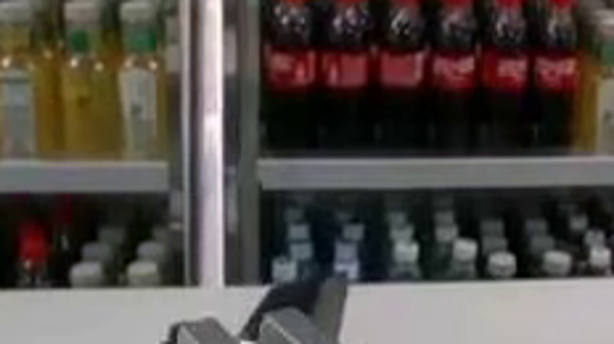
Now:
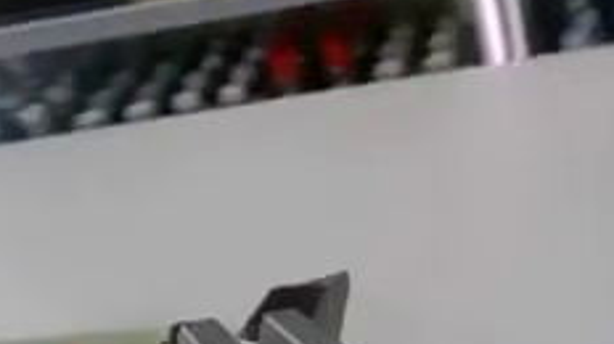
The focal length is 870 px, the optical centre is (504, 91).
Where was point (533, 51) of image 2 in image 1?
[245, 276]
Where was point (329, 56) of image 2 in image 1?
[25, 248]
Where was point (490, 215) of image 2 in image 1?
out of view
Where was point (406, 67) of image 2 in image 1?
[107, 271]
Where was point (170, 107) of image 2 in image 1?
out of view
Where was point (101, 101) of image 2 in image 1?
out of view
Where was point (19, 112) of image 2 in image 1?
out of view
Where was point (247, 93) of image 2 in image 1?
out of view
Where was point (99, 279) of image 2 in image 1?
out of view
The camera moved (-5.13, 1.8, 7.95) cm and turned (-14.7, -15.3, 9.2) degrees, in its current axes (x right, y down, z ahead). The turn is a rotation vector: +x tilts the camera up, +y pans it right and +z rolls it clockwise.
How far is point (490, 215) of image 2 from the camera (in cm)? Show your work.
In image 1: out of view, so can't triangulate
Estimated depth ≈ 42.9 cm
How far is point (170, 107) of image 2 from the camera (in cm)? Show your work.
In image 1: out of view, so can't triangulate
Estimated depth ≈ 125.7 cm
